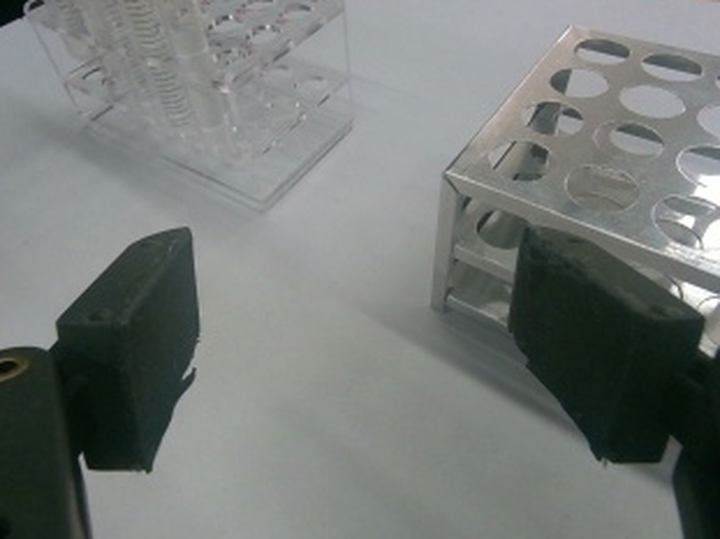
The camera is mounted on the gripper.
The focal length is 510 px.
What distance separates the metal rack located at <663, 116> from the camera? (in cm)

17.1 cm

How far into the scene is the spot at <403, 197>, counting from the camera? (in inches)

10.0 in

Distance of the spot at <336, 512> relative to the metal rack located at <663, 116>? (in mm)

167 mm

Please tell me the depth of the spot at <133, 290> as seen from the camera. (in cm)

7.5 cm

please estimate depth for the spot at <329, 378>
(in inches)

7.7 in

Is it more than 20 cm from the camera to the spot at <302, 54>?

yes

